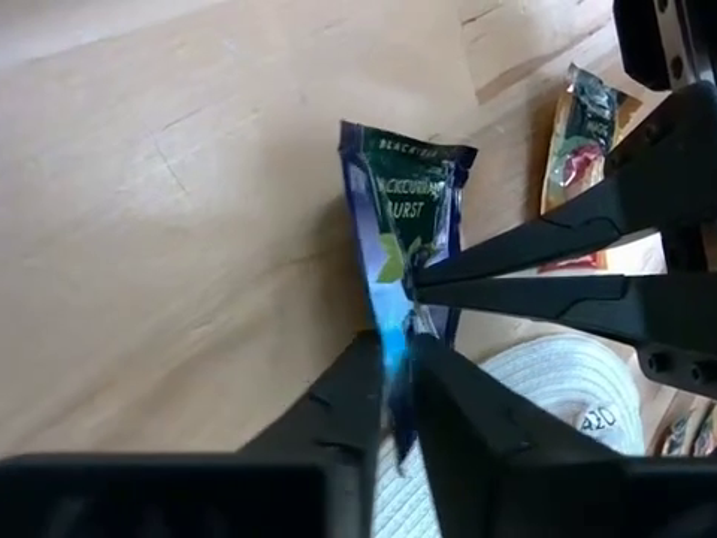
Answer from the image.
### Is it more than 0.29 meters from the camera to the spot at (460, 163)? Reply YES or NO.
NO

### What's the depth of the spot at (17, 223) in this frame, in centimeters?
7.3 centimeters

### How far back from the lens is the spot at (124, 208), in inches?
3.3 inches

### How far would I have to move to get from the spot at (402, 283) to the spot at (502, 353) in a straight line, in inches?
3.1 inches

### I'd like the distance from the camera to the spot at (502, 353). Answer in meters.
0.173 meters

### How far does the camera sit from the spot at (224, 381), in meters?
0.101 meters

